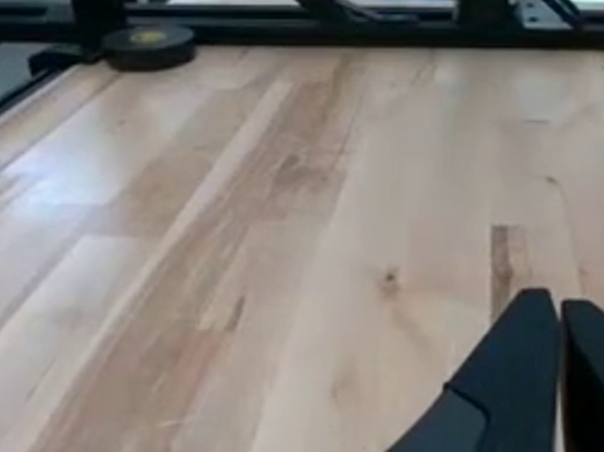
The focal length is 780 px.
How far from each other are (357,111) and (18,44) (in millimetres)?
383

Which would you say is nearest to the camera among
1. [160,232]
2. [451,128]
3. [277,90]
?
[160,232]

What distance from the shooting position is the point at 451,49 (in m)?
0.71

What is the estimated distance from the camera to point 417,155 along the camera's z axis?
51.7cm

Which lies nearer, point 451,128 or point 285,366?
point 285,366

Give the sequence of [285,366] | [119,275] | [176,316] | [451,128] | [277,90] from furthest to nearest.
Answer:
1. [277,90]
2. [451,128]
3. [119,275]
4. [176,316]
5. [285,366]

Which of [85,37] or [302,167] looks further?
[85,37]

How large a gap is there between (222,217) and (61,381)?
141 millimetres

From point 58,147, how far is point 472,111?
289 mm

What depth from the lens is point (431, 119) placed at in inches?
22.38

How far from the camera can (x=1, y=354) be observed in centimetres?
37.9

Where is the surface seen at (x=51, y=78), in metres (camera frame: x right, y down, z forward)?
(-0.204, -0.126, 0.715)

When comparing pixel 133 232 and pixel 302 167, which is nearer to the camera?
pixel 133 232

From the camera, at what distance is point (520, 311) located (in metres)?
0.10

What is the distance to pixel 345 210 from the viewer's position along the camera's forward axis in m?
0.46

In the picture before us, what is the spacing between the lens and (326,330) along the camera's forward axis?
365 mm

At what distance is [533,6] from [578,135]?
9.88 inches

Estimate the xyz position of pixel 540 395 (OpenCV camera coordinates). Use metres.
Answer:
(0.022, 0.016, 0.072)

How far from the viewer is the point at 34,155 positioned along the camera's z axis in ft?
1.87

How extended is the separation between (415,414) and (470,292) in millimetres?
87

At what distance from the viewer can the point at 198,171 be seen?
1.717 feet

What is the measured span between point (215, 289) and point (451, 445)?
345 mm

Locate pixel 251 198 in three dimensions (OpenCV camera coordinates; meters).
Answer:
(-0.027, -0.017, 0.487)
